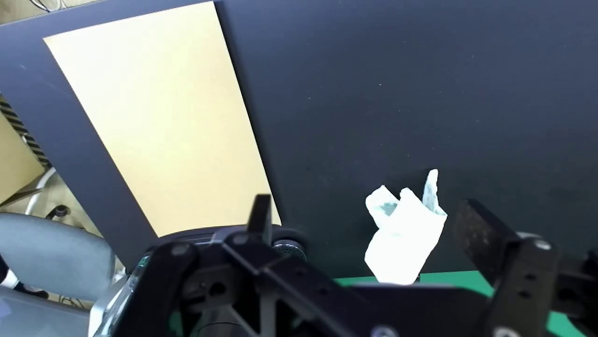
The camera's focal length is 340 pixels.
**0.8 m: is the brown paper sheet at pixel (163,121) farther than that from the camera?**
no

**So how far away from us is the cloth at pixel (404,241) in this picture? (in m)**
around 0.563 m

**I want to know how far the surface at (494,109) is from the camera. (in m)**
around 0.577 m

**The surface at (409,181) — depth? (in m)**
around 0.674 m

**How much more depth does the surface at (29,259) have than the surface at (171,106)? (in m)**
around 0.552 m

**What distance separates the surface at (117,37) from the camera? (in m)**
around 0.555 m

